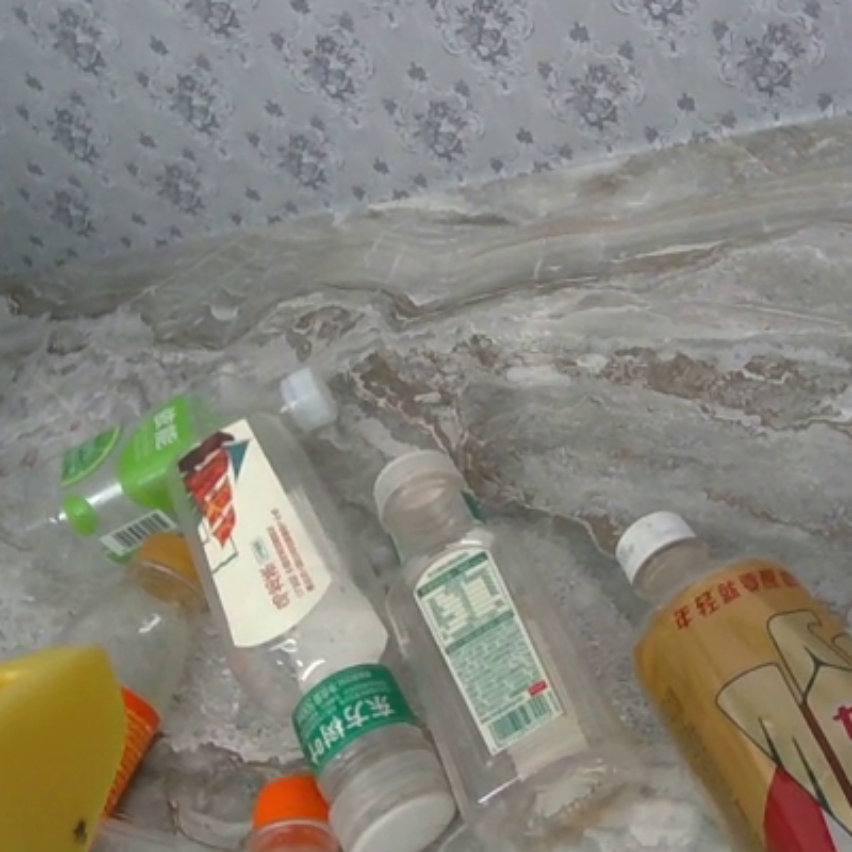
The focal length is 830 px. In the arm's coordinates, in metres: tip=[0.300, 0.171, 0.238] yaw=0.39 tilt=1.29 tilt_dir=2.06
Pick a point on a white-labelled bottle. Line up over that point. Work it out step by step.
White-labelled bottle: pixel (533, 746)
Spot straight below the gripper: below the picture
Error right in the picture ≈ -0.053 m
Error up in the picture ≈ 0.064 m
Picture right, in the arm's axes = (cos(yaw), sin(yaw)) = (cos(0.39), sin(0.39)) = (0.925, 0.380)
Picture up, in the arm's axes = (-sin(yaw), cos(yaw)) = (-0.380, 0.925)
Move = error right × picture right + error up × picture up = -0.053 × (0.925, 0.380) + 0.064 × (-0.380, 0.925) = (-0.073, 0.039) m
Target = tip + move = (0.300, 0.171) + (-0.073, 0.039) = (0.227, 0.210) m
Distance to move = √((-0.073)² + 0.039²) = 0.083 m
Lined up already (within 0.02 m)? 0.083 ≥ 0.02, so no
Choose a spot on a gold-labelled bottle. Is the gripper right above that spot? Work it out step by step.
Gold-labelled bottle: pixel (823, 767)
Spot straight below the gripper: below the picture
Error right in the picture ≈ 0.030 m
Error up in the picture ≈ 0.044 m
Picture right, in the arm's axes = (cos(yaw), sin(yaw)) = (cos(0.39), sin(0.39)) = (0.925, 0.380)
Picture up, in the arm's axes = (-sin(yaw), cos(yaw)) = (-0.380, 0.925)
Move = error right × picture right + error up × picture up = 0.030 × (0.925, 0.380) + 0.044 × (-0.380, 0.925) = (0.011, 0.052) m
Target = tip + move = (0.300, 0.171) + (0.011, 0.052) = (0.311, 0.223) m
Distance to move = √(0.011² + 0.052²) = 0.053 m
Lined up (within 0.02 m)? 0.053 ≥ 0.02, so no
